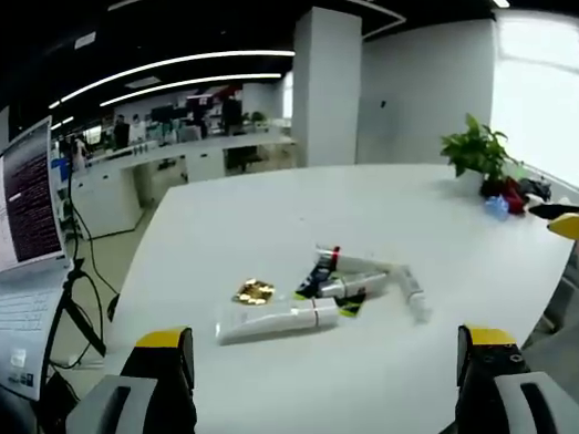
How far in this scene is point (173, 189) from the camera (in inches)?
39.98

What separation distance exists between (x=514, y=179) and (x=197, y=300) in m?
1.31

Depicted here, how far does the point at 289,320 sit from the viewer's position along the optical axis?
318 mm

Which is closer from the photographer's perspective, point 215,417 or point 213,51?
point 215,417

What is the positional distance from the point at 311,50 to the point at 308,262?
2.68m

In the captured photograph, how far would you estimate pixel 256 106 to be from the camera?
5.52 meters

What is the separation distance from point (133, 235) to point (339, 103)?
9.275 feet

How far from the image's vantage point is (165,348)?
8.0 cm

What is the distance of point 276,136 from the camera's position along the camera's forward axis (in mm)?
2855

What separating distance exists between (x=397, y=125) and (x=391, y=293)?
119.19 inches

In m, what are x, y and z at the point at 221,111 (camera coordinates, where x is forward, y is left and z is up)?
(3.723, 1.225, 1.855)

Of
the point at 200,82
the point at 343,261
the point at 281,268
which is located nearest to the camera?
the point at 343,261

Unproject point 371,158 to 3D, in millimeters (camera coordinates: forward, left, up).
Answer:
(3441, -1263, 926)

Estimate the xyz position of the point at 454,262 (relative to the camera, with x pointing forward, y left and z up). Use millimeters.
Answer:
(440, -381, -104)

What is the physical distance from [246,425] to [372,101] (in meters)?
3.76

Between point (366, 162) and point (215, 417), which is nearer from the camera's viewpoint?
point (215, 417)

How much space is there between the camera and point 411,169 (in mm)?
1267

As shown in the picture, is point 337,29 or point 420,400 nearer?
point 420,400

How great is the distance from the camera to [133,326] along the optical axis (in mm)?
319

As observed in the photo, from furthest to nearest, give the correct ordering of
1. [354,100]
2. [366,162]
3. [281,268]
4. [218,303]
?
1. [366,162]
2. [354,100]
3. [281,268]
4. [218,303]

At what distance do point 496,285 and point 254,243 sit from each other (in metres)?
0.58

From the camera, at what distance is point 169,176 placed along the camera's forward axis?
4.03m

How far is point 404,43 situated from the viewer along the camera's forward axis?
2.22 m
